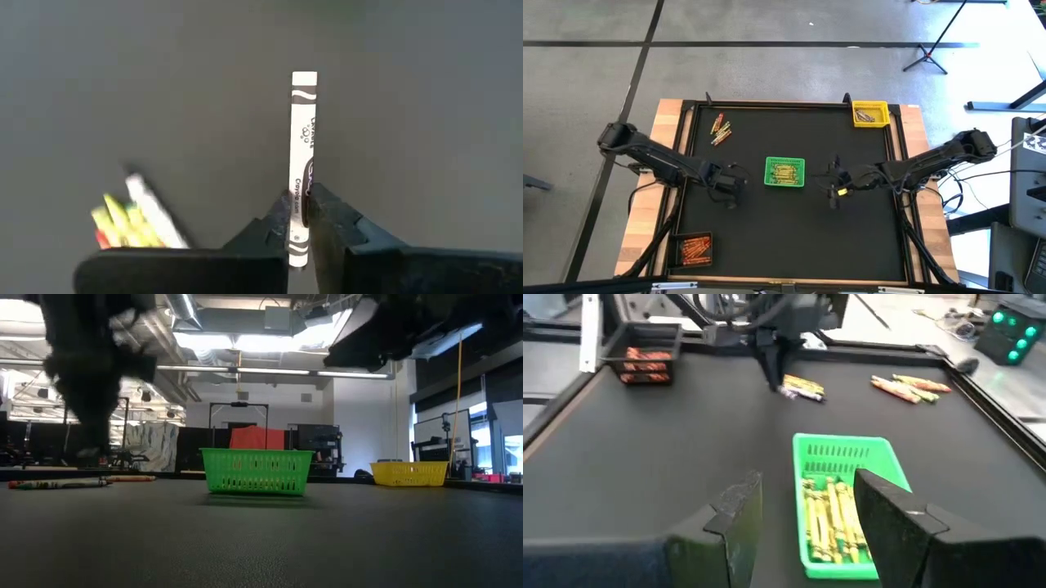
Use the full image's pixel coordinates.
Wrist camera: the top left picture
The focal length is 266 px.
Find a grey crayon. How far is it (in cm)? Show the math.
Position in the image: (302, 155)
Edge pixels: (295, 267), (305, 71)
Size in the image = √((305 - 295)² + (267 - 71)²) = 196 px
Real size ≈ 6.9 cm
Depth = focal length × real size / size in the image = 266 × 6.9 / 196 = 9.4 cm
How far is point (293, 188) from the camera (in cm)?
9.4
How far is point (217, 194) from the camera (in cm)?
15.3
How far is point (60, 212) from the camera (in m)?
0.157
